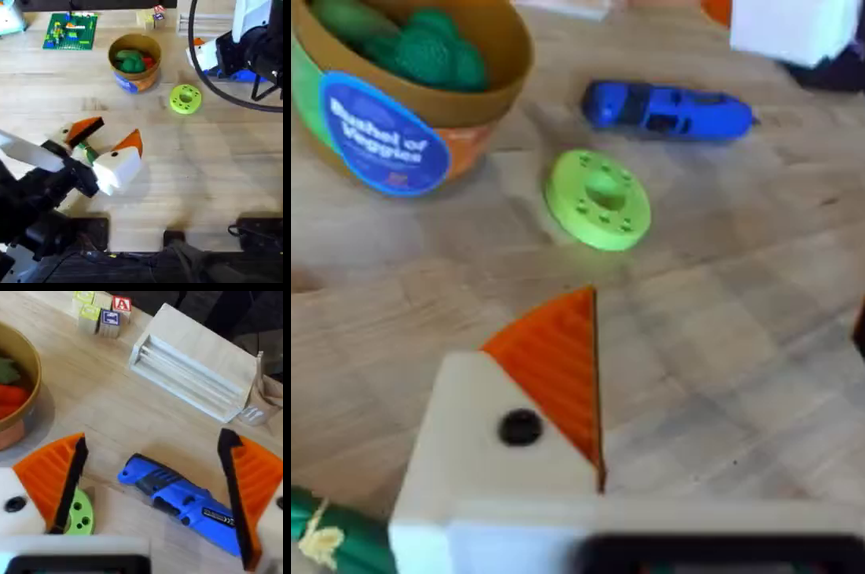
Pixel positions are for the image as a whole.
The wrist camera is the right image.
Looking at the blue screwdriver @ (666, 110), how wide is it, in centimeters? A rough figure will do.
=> 5 cm
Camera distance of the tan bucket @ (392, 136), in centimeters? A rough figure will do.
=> 32 cm
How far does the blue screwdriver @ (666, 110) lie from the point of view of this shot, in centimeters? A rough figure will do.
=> 53 cm
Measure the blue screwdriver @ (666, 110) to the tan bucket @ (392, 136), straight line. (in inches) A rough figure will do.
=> 11 in
